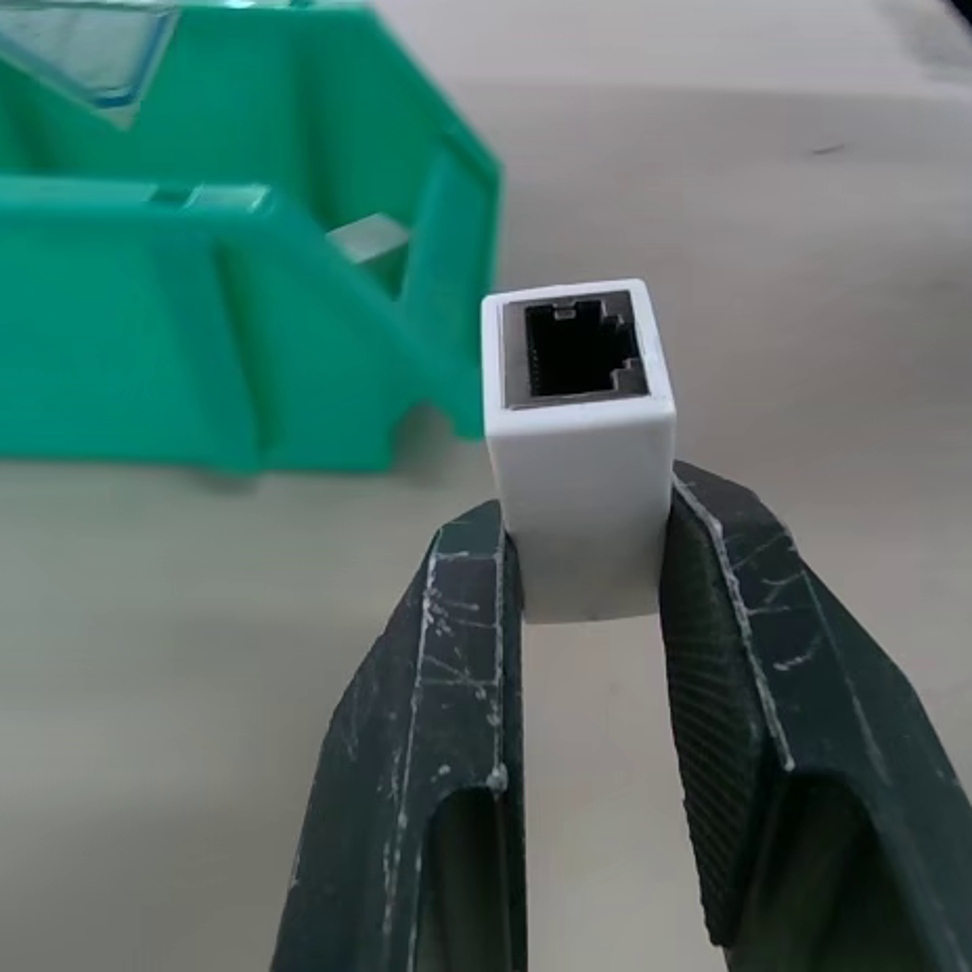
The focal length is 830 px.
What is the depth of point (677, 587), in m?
0.084
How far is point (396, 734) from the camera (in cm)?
6.1
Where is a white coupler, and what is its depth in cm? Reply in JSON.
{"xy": [577, 438], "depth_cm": 7.5}
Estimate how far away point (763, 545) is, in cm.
7.5
